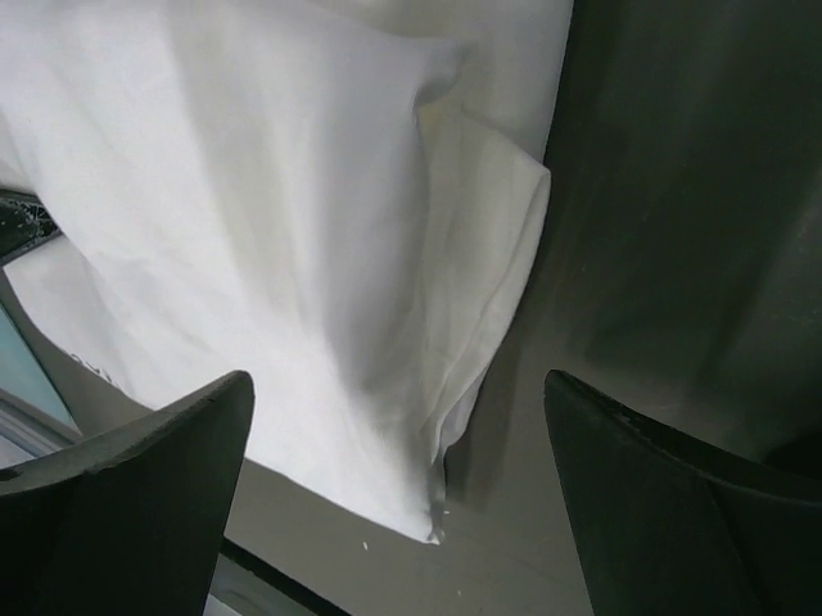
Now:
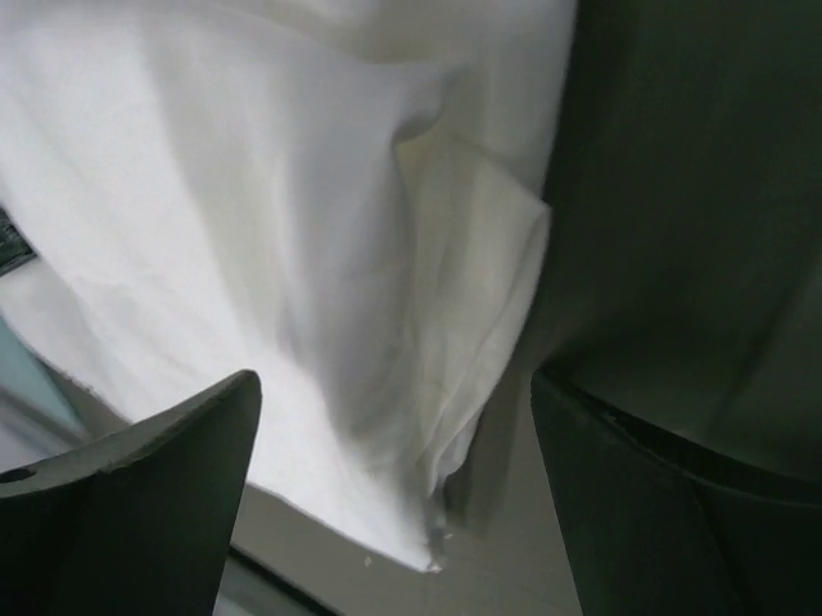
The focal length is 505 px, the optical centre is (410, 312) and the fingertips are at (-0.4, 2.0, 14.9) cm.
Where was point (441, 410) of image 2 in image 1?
[444, 376]
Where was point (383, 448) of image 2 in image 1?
[392, 405]
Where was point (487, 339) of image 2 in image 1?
[491, 302]
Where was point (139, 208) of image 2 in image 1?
[159, 183]
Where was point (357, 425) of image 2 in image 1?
[368, 379]
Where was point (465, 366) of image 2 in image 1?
[469, 330]
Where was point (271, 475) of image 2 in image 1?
[275, 451]
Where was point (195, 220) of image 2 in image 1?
[215, 192]
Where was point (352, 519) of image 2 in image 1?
[356, 486]
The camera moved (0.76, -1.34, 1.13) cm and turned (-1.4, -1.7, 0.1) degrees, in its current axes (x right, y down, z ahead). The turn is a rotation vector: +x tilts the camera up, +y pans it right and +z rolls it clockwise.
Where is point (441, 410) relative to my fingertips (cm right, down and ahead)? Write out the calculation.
Same point in image 1: (444, 376)
Lens distortion: small
With the camera's turn undone = (444, 376) rotated by (1.4, 1.7, -0.1) degrees = (459, 364)
Parallax in y = 364 - 410 = -46 px
Pixels from centre = 364 - 312 = 52 px
Depth = (focal length * move down - pixels from centre * move ahead) / parallax = (505 * (-1.34) - 52 * 1.13) / (-46) = (-676.7 - 58.76) / (-46) = -735.46 / (-46) = 16.0 cm
Right of the camera = (x - centre x) * depth / focal length = (441 - 410) * 16.0 / 505 = 1.0 cm
Down from the camera = (y - centre y) * depth / focal length = (410 - 312) * 16.0 / 505 = 3.1 cm
From the fingertips = (right, down, depth) - fingertips = (1.0, 3.1, 16.0) - (-0.4, 2.0, 14.9) = (1.4, 1.1, 1.1) cm
Would closing now pinch that exact spot? maybe
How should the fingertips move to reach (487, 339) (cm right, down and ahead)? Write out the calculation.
Same point in image 1: (491, 302)
Lens distortion: small
With the camera's turn undone = (491, 302) rotated by (1.4, 1.7, -0.1) degrees = (506, 289)
Parallax in y = 289 - 339 = -50 px
Pixels from centre = 289 - 312 = -23 px
Depth = (focal length * move down - pixels from centre * move ahead) / parallax = (505 * (-1.34) - (-23) * 1.13) / (-50) = (-676.7 - (-25.99)) / (-50) = -650.71 / (-50) = 13.0 cm
Right of the camera = (x - centre x) * depth / focal length = (487 - 410) * 13.0 / 505 = 2.0 cm
Down from the camera = (y - centre y) * depth / focal length = (339 - 312) * 13.0 / 505 = 0.7 cm
From the fingertips = (right, down, depth) - fingertips = (2.0, 0.7, 13.0) - (-0.4, 2.0, 14.9) = (2.4, -1.3, -1.9) cm
Would closing now pinch that exact spot? no
